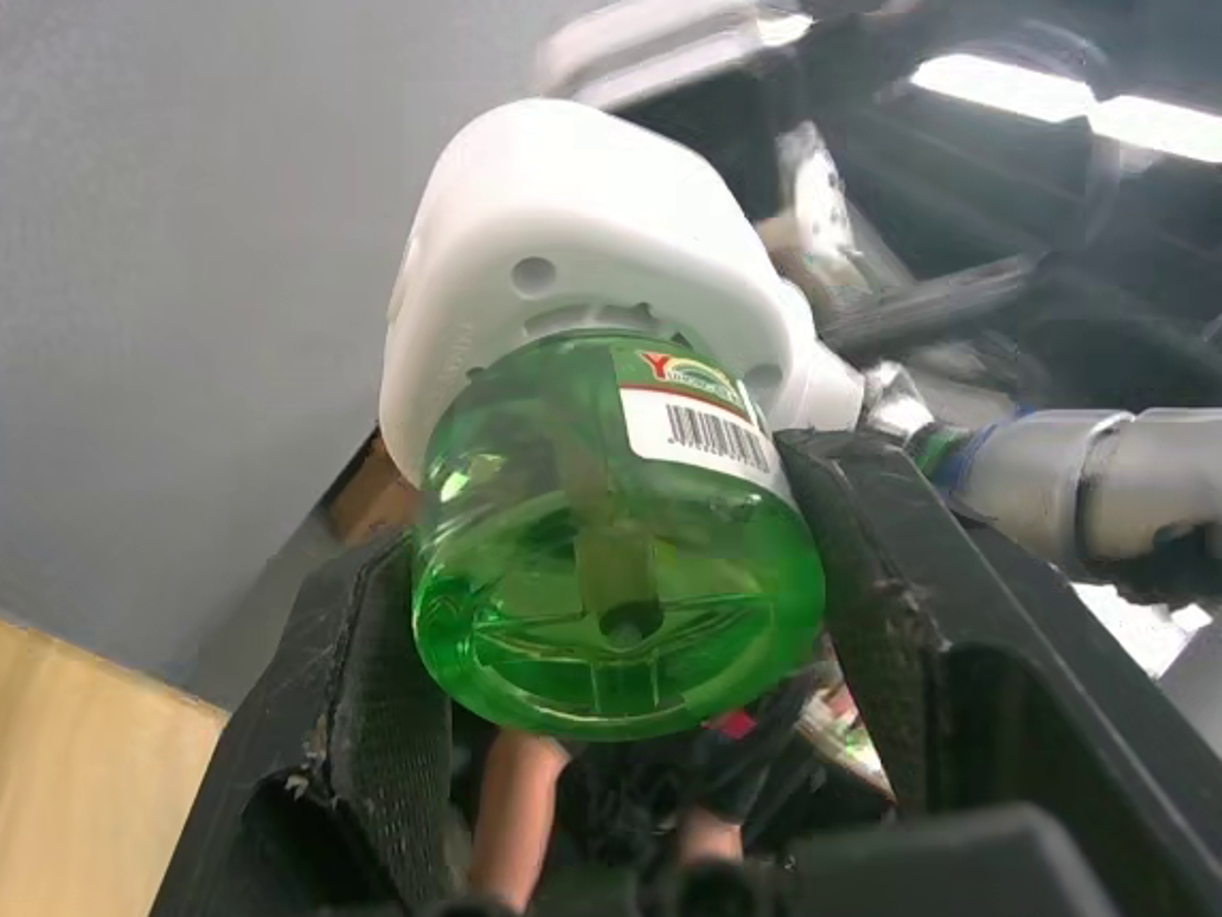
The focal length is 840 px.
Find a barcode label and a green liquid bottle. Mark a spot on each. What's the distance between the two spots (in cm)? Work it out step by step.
Barcode label: at (683, 429), depth ≈ 8.2 cm
Green liquid bottle: at (621, 578), depth ≈ 8.4 cm
Gap across the image ≈ 1.6 cm
Depth gap = 8.4 - 8.2 = 0.2 cm
Total distance = √(gap across the image² + depth gap²) = √(1.6² + 0.2²) = 1.6 cm
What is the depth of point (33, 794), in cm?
33.6
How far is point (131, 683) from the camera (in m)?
0.45
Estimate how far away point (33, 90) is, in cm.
51.0
